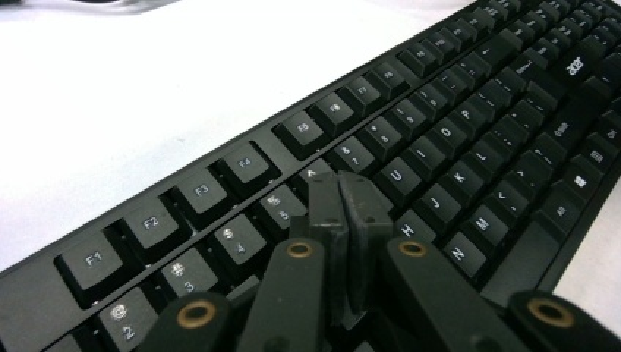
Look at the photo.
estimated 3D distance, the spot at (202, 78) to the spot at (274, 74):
3.8 cm.
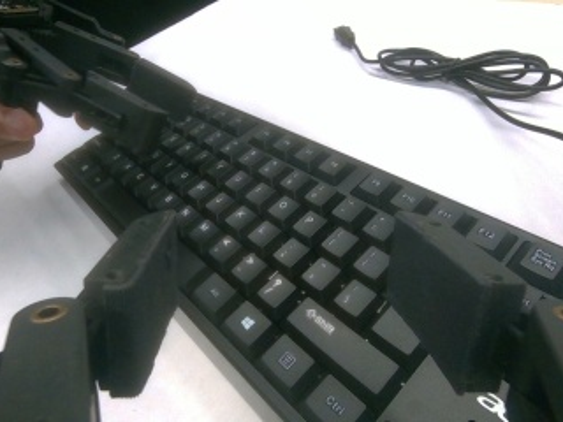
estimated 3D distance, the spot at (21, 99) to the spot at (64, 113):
1.9 cm.
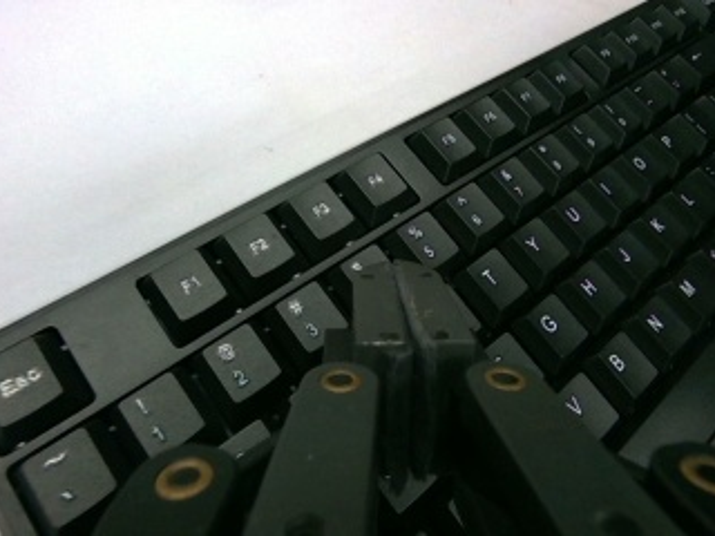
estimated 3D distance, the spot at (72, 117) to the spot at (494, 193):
13.2 cm.
